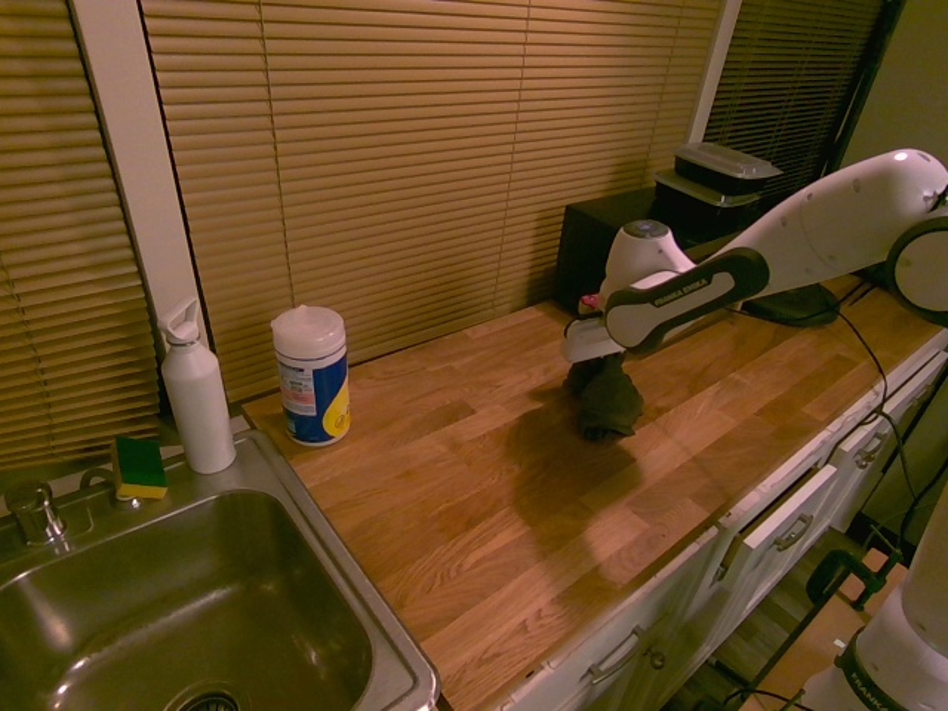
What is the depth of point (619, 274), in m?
0.911
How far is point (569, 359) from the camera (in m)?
1.017
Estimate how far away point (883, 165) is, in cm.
57.8
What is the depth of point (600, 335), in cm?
100.1
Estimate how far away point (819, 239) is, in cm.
63.0
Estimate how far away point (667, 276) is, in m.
0.854
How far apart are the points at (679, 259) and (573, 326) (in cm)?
20.2
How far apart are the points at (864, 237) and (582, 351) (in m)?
0.478
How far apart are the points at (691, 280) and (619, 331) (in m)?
0.133
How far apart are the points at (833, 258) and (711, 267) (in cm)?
12.5
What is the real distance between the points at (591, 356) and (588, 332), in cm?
6.3
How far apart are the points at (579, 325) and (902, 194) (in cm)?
49.4
